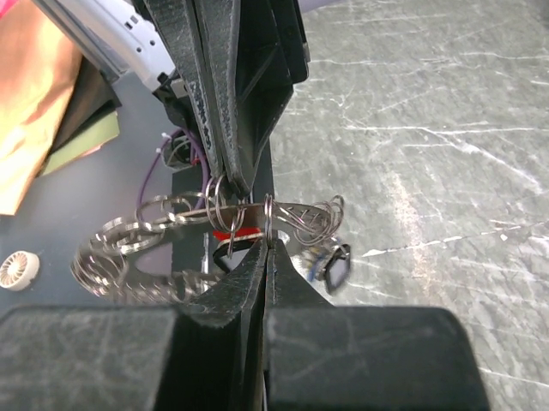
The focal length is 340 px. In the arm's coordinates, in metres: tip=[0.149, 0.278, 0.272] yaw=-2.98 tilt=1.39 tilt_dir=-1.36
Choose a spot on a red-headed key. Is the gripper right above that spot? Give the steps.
Red-headed key: at (244, 232)
Going straight down, the gripper lands at: (345, 333)
Offset right in the image ≈ -0.008 m
Offset up in the image ≈ 0.004 m
Image right, in the arm's axes = (cos(yaw), sin(yaw)) = (cos(-2.98), sin(-2.98)) = (-0.987, -0.161)
Image up, in the arm's axes = (-sin(yaw), cos(yaw)) = (0.161, -0.987)
Move = offset right · image right + offset up · image up = -0.008 · (-0.987, -0.161) + 0.004 · (0.161, -0.987) = (0.009, -0.003) m
New position = tip + move = (0.149, 0.278) + (0.009, -0.003) = (0.158, 0.275) m
Length of the move = √(0.009² + (-0.003)²) = 0.009 m
Lined up (within 0.02 m)? 0.009 < 0.02, so yes
